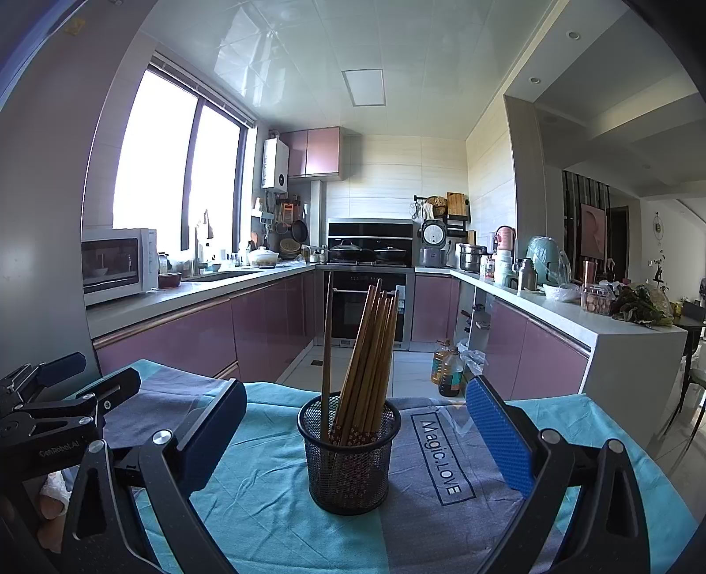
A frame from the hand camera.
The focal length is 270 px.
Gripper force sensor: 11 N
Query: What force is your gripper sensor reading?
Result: My gripper force sensor reads 11 N.
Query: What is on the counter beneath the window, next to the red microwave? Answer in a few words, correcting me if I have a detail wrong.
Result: The microwave is white, not red.
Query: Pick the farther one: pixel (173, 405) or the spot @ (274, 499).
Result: pixel (173, 405)
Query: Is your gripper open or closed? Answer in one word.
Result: Open
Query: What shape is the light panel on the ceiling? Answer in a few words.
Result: Roughly square, with four sides.
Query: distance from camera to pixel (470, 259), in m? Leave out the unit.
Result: 2.1
